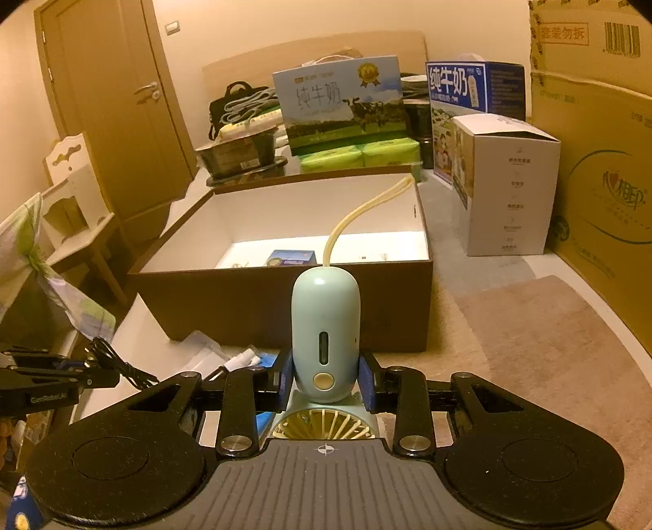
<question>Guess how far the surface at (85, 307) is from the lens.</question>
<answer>Maybe 26.5 inches.</answer>
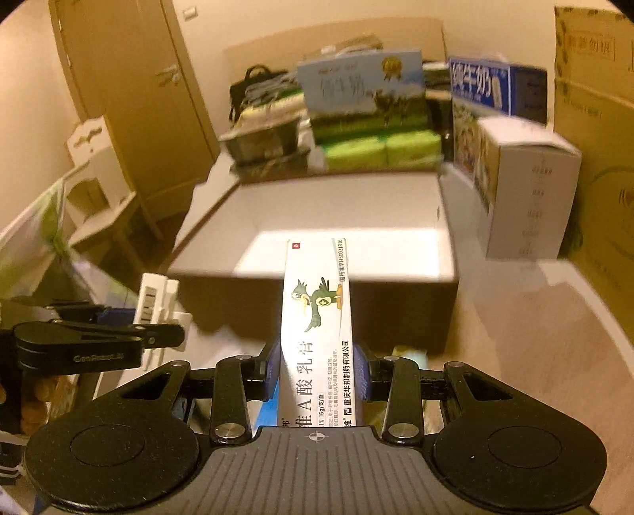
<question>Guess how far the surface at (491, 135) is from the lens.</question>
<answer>Maybe 12.2 inches.</answer>
